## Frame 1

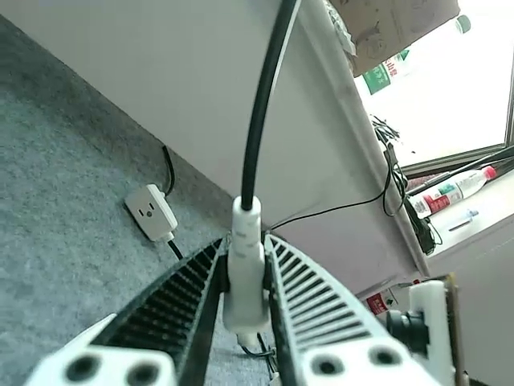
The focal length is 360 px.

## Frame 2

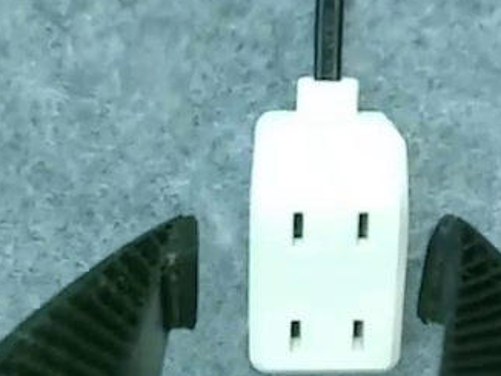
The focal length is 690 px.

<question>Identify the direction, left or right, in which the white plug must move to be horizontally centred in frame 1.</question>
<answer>right</answer>
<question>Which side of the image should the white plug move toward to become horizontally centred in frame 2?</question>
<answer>left</answer>
